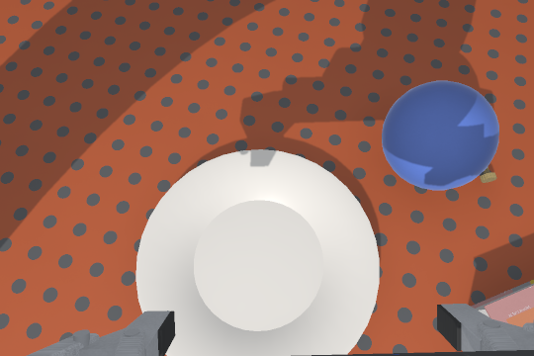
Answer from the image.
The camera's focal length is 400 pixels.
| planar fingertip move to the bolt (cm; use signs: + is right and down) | (13.0, -4.4) |
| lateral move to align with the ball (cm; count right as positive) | 7.8 |
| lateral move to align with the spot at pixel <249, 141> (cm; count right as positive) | -2.8 |
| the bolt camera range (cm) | 26.3 |
